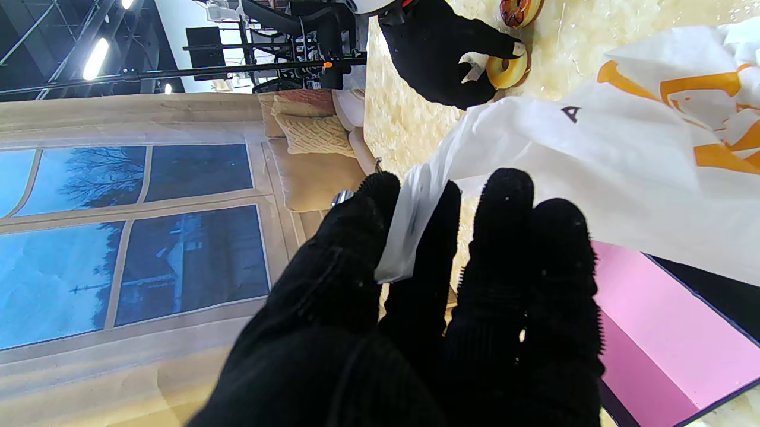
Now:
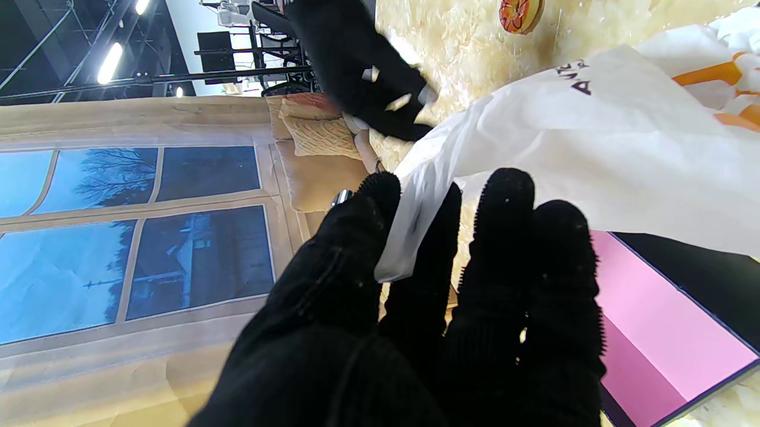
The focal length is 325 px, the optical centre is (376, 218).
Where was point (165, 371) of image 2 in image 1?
[157, 378]
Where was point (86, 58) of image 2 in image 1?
[71, 54]
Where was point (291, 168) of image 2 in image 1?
[285, 166]
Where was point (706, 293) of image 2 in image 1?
[723, 298]
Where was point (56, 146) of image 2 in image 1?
[39, 145]
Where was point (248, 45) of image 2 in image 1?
[238, 41]
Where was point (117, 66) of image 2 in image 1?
[103, 61]
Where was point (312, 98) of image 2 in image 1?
[304, 94]
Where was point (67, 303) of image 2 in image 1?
[52, 310]
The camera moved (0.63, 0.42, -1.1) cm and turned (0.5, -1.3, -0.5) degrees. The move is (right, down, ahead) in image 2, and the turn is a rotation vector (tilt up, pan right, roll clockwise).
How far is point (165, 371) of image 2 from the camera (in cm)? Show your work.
Match in image 1: (157, 378)
Lens distortion: small
Without the rotation = (157, 378) rotated by (-0.5, 1.3, 0.5) degrees = (165, 377)
Disparity in y = 377 - 371 = 6 px, too small to triangulate
Depth ≈ 43.0 cm
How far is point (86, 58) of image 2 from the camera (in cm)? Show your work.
Match in image 1: (71, 54)
Lens distortion: too large to triangulate
Depth ≈ 389.1 cm
